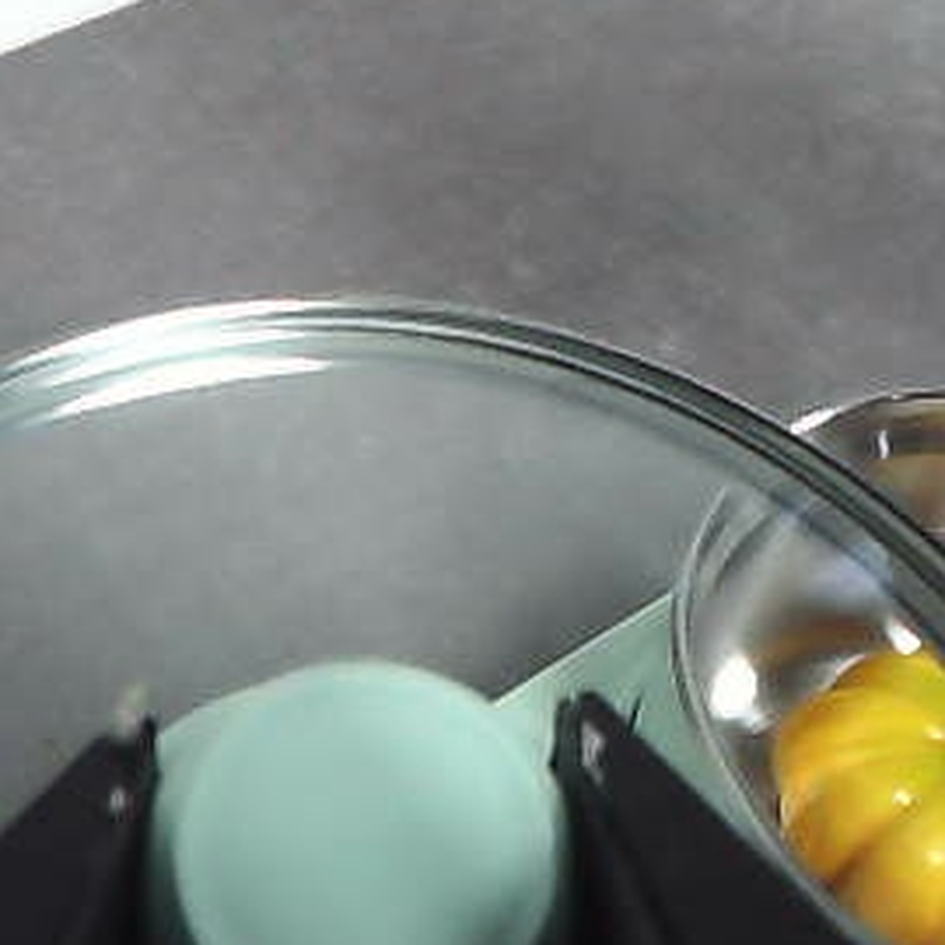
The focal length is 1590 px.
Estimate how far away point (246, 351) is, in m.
0.18
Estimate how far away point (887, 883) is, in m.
0.34
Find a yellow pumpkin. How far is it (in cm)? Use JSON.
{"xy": [904, 796], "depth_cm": 34.7}
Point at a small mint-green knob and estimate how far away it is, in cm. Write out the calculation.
Position in the image: (358, 827)
Edges: (148, 899), (561, 899)
Span in the image = 561 - 148 = 413 px
True span ~ 2.7 cm
Distance from the camera = focal length * true span / span in the image = 1590 * 2.7 / 413 = 10.4 cm
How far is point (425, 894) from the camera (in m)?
0.10
